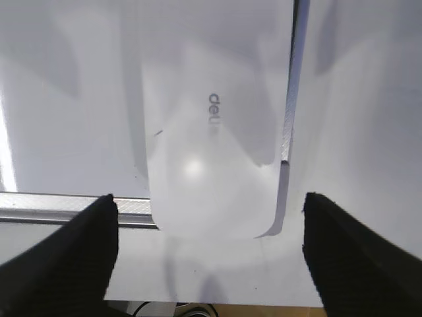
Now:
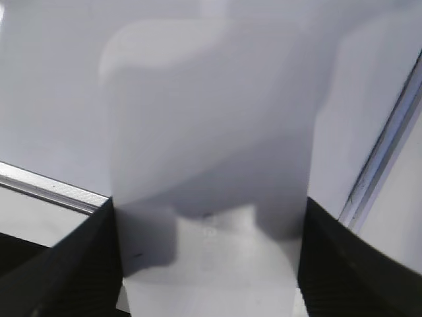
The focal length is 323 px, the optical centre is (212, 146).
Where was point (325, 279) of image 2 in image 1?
on the gripper
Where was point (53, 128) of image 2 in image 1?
out of view
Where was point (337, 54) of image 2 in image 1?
out of view
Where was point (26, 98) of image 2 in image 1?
out of view
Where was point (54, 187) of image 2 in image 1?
out of view
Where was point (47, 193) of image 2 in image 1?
out of view
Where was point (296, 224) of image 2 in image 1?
on the gripper
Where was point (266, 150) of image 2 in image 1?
out of view
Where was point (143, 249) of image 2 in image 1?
moved
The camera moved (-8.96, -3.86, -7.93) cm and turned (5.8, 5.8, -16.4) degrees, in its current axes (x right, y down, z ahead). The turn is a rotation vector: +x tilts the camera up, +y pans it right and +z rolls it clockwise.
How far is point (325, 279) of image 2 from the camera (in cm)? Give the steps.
Match in image 1: it moves with the camera, so can't triangulate
Depth by eye ≈ 8.6 cm
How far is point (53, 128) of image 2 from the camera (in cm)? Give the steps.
Match in image 1: out of view, so can't triangulate
Depth by eye ≈ 24.7 cm
